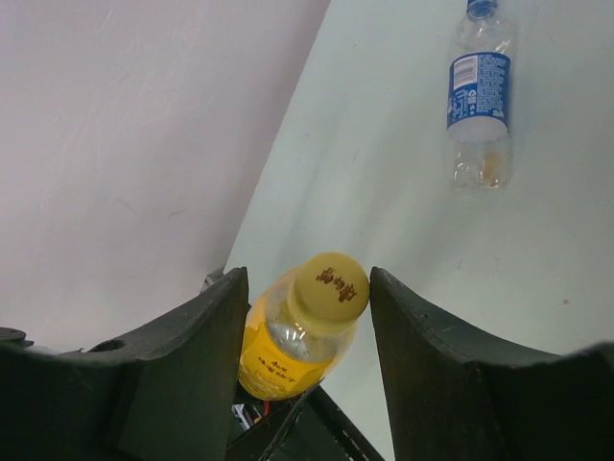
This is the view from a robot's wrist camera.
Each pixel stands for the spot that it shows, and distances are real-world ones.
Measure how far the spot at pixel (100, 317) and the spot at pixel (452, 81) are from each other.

75.7 cm

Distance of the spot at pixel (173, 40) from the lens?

65.4 cm

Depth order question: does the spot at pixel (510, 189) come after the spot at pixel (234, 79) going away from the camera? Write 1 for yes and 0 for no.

0

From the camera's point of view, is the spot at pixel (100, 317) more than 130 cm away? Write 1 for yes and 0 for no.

0

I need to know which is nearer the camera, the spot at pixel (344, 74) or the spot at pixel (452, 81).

the spot at pixel (452, 81)

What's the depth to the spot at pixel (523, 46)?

40.7 cm

